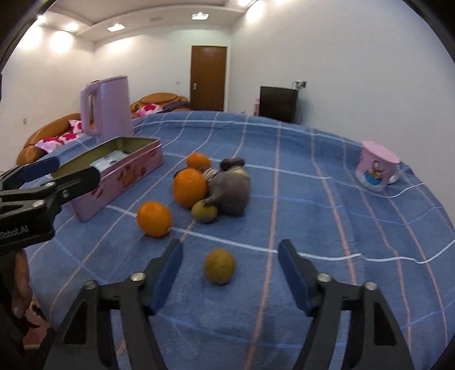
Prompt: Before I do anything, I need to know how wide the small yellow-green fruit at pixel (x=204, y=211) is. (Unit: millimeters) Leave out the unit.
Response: 28

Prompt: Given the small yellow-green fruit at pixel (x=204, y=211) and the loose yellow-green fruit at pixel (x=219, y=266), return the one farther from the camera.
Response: small yellow-green fruit

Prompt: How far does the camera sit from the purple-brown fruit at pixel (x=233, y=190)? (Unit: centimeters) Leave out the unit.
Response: 18.4

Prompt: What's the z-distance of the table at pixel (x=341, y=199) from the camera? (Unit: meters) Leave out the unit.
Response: 0.237

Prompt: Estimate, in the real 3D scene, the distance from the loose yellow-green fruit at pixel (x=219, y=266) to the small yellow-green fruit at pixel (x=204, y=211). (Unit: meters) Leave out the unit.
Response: 0.072

